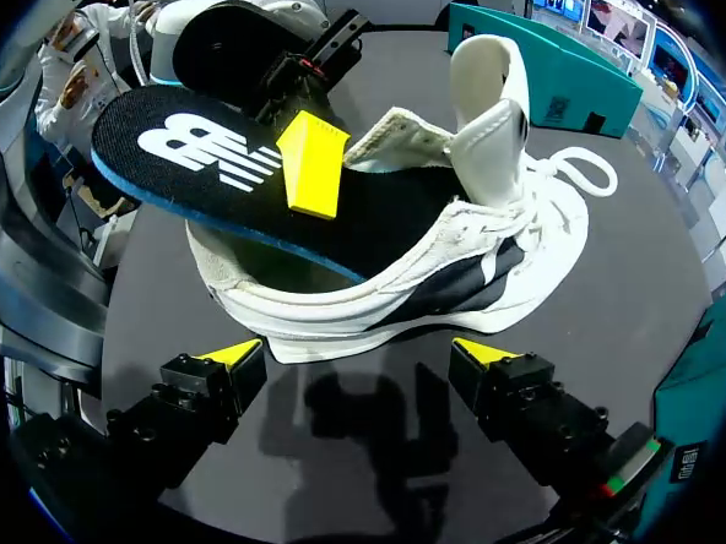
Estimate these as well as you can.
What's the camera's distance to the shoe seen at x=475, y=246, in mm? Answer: roughly 103 mm
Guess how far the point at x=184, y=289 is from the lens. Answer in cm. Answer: roughly 21.3 cm
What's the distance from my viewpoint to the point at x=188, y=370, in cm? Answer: roughly 6.6 cm
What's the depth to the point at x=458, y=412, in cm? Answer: roughly 15.5 cm
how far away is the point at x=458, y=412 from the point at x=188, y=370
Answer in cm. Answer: roughly 16.5 cm
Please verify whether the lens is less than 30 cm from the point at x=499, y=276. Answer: yes
